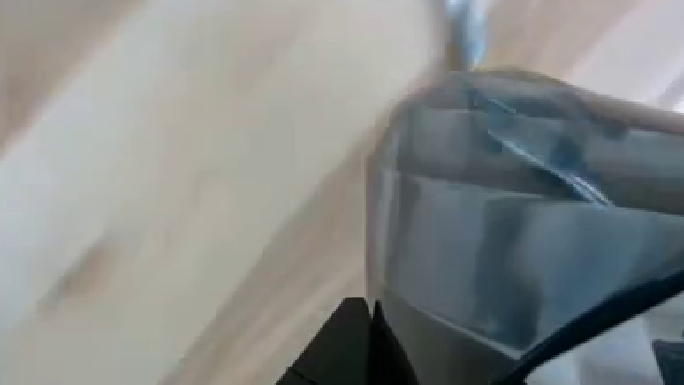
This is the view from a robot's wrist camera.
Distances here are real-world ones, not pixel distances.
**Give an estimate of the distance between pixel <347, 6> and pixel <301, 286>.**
10.9 cm

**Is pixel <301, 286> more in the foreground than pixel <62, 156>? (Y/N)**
N

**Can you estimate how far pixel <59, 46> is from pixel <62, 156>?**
3.5 cm

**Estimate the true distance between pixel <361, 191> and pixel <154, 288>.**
8.8 cm

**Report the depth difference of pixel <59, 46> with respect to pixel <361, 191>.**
-5.0 cm

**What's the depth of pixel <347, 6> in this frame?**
20.6 cm

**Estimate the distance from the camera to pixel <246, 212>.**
21.5 cm

